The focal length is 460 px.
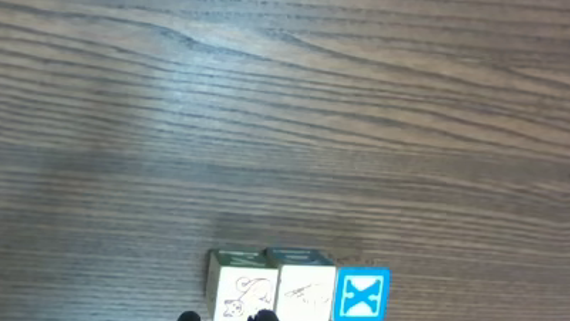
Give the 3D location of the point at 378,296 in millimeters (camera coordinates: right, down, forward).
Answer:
(48, 72, 250)

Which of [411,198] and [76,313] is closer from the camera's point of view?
[76,313]

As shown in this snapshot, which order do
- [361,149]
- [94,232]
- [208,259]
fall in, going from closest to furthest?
[94,232], [208,259], [361,149]

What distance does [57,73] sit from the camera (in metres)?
0.213

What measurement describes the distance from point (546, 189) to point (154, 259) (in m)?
0.250

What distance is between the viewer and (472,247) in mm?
304

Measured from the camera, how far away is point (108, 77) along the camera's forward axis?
222 mm

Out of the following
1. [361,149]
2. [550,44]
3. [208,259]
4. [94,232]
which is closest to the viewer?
[94,232]

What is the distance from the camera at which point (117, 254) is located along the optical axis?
232 mm

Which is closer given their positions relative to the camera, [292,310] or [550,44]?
[292,310]

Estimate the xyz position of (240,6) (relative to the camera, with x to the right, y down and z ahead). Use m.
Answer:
(-0.024, -0.080, 0.241)

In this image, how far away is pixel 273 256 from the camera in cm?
24.8

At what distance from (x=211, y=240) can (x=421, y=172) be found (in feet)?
0.429

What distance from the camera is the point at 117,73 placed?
8.78 inches

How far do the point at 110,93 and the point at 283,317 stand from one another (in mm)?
143

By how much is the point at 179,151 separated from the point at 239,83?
0.157ft

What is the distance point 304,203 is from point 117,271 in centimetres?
10.9

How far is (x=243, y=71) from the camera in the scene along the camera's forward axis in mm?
244

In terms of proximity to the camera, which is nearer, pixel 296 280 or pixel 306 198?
pixel 296 280

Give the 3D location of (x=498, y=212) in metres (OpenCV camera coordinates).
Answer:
(0.131, 0.033, 0.307)

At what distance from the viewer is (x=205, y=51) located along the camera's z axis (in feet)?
0.776

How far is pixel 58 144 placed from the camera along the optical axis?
0.217m

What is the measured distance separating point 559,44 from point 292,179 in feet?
0.616
